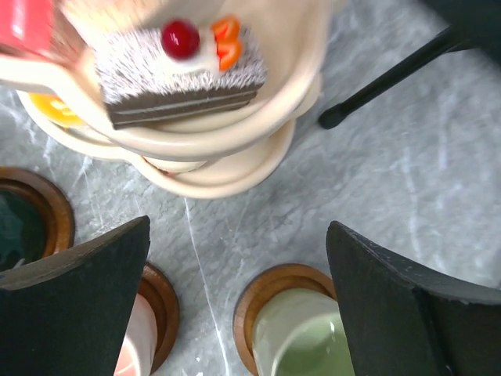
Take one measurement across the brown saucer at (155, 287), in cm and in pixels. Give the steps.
Physical size: about 7.8 cm
Edge pixels: (153, 265), (167, 356)
Apparent size = sqrt((167 - 153)^2 + (356 - 265)^2) = 92 px
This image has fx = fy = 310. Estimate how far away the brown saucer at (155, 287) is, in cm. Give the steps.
Distance = focal length * physical size / apparent size = 310 * 7.8 / 92 = 26.3 cm
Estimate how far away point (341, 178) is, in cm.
30.7
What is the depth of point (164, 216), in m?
0.28
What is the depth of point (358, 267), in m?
0.10
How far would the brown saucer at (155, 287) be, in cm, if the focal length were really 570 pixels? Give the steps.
Distance = focal length * physical size / apparent size = 570 * 7.8 / 92 = 48.3 cm
